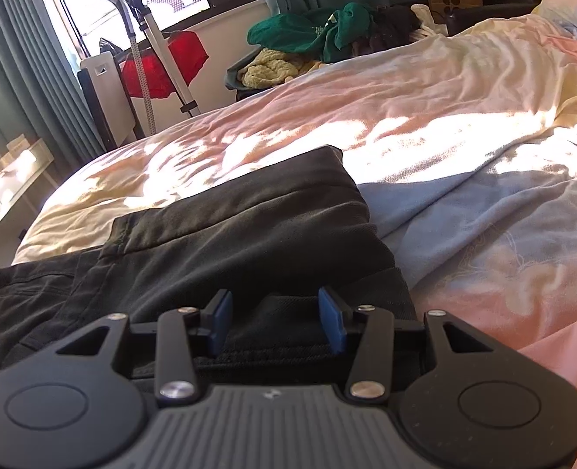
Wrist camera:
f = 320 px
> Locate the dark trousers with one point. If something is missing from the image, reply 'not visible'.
224,228
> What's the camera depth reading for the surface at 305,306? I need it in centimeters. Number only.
14.5
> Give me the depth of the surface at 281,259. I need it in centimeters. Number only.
16.0
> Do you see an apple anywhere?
no
